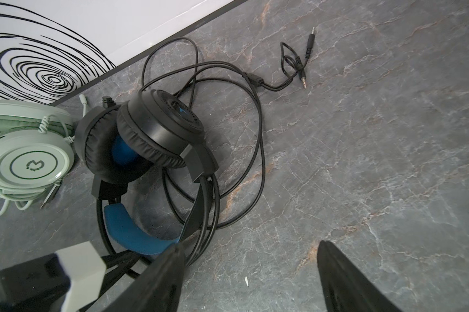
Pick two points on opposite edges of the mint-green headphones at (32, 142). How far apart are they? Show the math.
Physical size ~ 16.7 cm
Opposite edges: (32, 103), (32, 203)
Apparent size = 203 - 103 = 100 px
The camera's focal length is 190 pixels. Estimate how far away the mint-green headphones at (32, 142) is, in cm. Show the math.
Distance = focal length * physical size / apparent size = 190 * 16.7 / 100 = 31.7 cm
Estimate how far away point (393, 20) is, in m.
0.230
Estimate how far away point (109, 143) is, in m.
0.221
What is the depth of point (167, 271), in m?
0.076
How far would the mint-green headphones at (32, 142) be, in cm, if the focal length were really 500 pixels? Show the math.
Distance = focal length * physical size / apparent size = 500 * 16.7 / 100 = 83.5 cm
